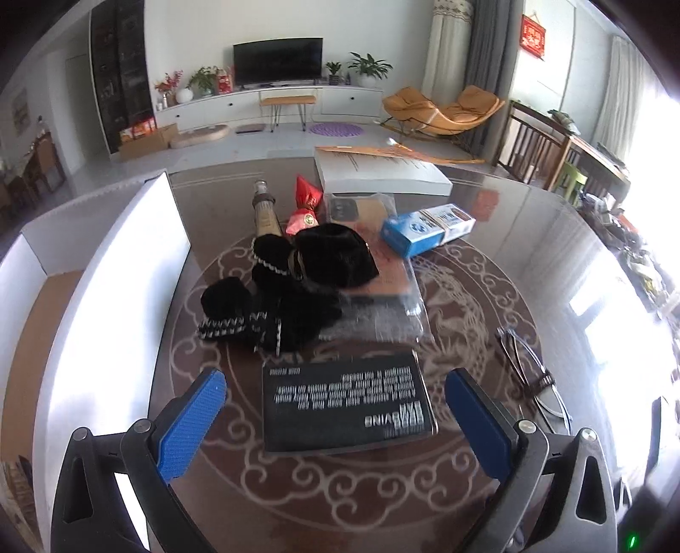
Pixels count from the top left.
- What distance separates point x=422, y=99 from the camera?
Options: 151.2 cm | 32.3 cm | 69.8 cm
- 151.2 cm
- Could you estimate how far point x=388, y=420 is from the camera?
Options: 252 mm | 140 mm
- 140 mm
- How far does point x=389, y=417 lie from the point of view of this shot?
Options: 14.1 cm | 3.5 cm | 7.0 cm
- 14.1 cm
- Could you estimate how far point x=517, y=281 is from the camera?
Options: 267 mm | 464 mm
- 267 mm
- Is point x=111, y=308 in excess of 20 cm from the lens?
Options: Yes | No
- No
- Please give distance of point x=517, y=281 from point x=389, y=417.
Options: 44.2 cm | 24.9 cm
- 24.9 cm
